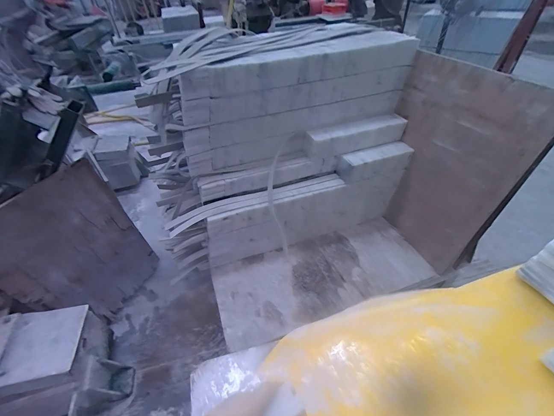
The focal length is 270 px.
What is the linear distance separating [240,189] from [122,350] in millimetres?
1002

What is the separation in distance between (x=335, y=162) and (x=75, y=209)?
1.217 meters

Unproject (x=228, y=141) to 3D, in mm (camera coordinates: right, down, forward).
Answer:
(-208, -289, 1157)

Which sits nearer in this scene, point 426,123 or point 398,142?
point 426,123

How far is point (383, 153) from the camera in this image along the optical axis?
1242 mm

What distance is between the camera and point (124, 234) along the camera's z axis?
1411mm

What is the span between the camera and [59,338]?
1025mm

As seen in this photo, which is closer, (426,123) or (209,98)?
(209,98)

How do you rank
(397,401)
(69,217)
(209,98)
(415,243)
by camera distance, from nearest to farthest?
(397,401), (209,98), (69,217), (415,243)

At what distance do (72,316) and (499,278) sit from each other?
1.450m

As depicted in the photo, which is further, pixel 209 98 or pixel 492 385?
pixel 209 98

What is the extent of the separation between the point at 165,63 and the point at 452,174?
1.243 metres

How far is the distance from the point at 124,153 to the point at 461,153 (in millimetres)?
2227

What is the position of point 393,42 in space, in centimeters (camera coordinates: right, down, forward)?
(50.3, -71.5, 115.9)

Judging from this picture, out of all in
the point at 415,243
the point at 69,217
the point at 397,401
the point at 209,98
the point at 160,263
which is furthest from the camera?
the point at 160,263

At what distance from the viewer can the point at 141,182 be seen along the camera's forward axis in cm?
227.4

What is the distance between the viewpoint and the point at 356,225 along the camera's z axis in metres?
1.462

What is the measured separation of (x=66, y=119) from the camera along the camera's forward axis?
39.81 inches

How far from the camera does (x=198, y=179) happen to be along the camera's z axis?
3.926ft

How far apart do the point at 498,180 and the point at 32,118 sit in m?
1.648

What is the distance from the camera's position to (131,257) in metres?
1.442

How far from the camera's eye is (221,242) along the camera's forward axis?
1.228 metres

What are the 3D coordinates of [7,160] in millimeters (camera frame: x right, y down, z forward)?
(-1024, -181, 1017)
